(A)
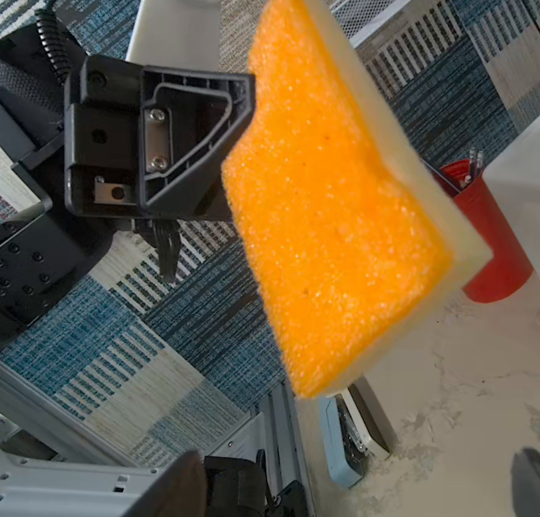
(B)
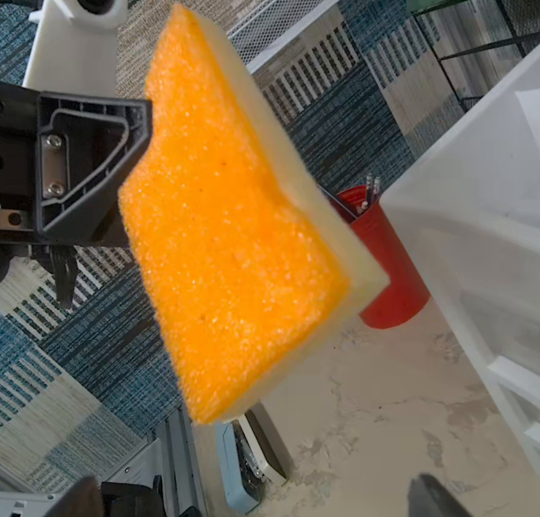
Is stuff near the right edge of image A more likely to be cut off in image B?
no
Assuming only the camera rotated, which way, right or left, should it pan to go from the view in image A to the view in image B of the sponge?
right
